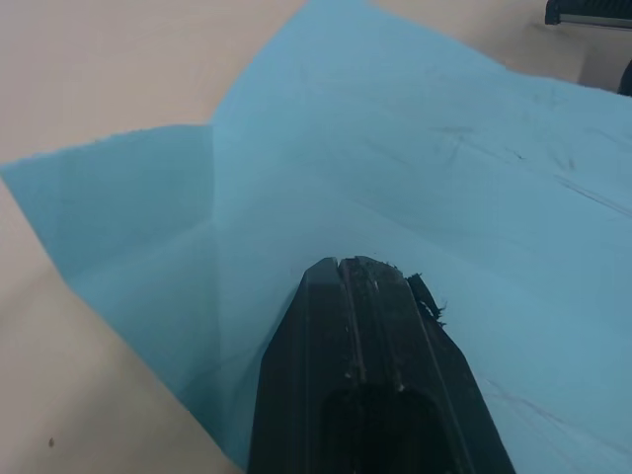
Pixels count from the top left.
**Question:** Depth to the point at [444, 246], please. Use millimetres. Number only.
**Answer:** 107

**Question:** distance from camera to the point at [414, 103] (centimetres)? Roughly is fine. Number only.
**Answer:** 13

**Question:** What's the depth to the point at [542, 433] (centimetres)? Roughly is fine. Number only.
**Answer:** 8

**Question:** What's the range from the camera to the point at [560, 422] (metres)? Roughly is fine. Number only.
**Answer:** 0.08

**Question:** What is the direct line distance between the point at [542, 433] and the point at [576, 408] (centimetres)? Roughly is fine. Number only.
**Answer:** 1

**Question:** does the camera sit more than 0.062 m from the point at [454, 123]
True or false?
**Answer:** true

